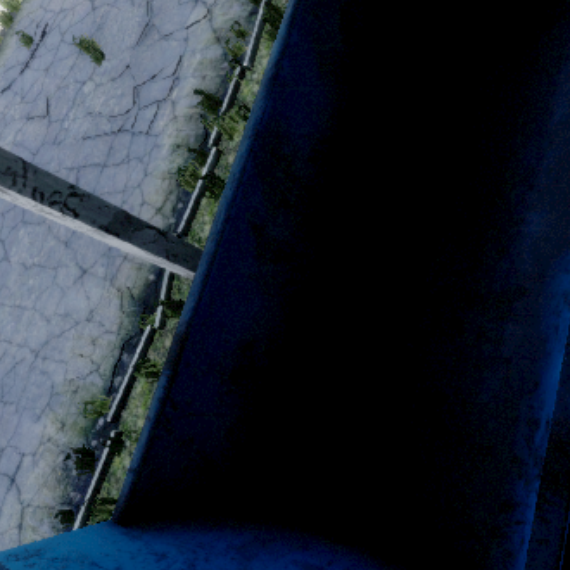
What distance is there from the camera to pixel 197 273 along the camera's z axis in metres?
4.26

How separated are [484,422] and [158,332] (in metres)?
5.72

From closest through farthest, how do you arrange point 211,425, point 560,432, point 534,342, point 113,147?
1. point 560,432
2. point 534,342
3. point 211,425
4. point 113,147

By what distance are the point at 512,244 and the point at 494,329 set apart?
69cm

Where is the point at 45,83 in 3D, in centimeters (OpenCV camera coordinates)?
(-523, -452, 1277)

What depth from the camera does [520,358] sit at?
3.77 meters

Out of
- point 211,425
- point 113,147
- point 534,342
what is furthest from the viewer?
point 113,147

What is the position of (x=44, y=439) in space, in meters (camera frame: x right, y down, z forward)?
(-3.70, 2.39, 9.23)

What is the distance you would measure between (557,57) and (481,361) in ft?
8.68

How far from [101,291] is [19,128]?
552cm

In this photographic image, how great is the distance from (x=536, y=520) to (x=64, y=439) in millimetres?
7932

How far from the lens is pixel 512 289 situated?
160 inches

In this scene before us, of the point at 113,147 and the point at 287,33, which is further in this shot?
the point at 113,147

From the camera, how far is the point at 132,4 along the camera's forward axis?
1186 cm

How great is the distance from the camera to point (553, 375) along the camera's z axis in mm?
3272

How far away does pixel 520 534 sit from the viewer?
3202 mm

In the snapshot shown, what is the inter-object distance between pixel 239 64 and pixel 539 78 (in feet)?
19.7

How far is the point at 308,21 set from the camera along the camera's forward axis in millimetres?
4656

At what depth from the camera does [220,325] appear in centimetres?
435

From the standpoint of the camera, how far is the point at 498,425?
3.78 m

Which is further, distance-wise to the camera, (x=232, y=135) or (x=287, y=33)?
(x=232, y=135)

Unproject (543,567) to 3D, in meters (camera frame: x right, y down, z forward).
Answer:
(1.21, 1.30, 2.50)
